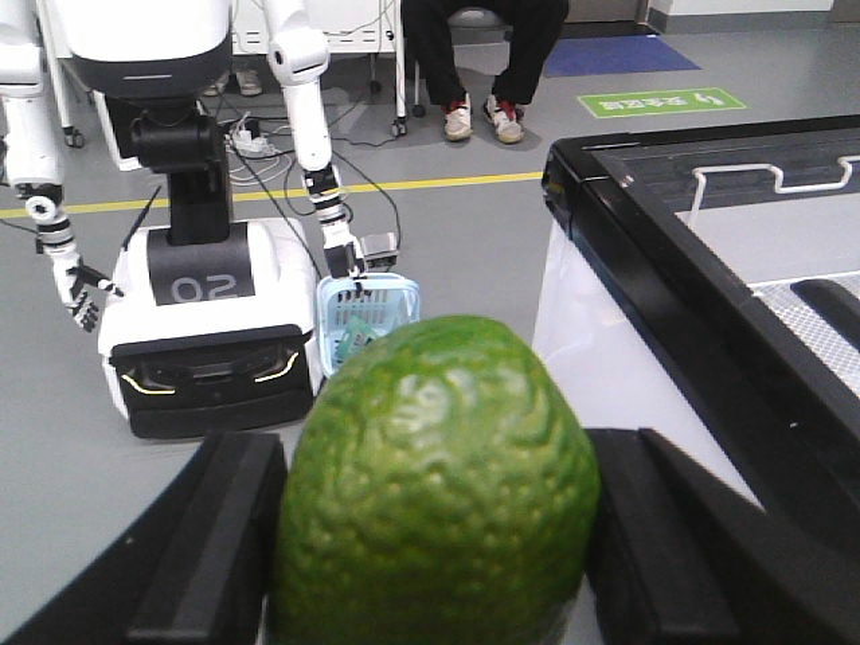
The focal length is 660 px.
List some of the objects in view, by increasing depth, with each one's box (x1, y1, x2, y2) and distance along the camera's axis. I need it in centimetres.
white wire rack: [687, 155, 860, 230], 91.3 cm
light blue plastic basket: [317, 273, 421, 376], 154.2 cm

